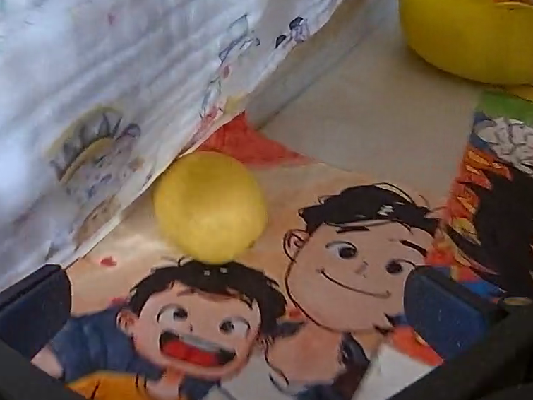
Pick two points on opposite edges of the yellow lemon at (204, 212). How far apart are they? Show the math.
True size ≈ 5.4 cm
Opposite edges: (172, 245), (247, 170)
Size in the image = √((247 - 172)² + (245 - 170)²) = 106 px
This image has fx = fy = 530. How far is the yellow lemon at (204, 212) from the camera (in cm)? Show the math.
Distance = focal length · true size / size in the image = 530 · 5.4 / 106 = 27.0 cm
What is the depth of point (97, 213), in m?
0.209
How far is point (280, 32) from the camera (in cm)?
34.0
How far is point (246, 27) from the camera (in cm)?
25.8
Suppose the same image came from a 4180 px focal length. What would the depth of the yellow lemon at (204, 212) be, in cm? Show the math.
Distance = focal length · true size / size in the image = 4180 · 5.4 / 106 = 212.9 cm
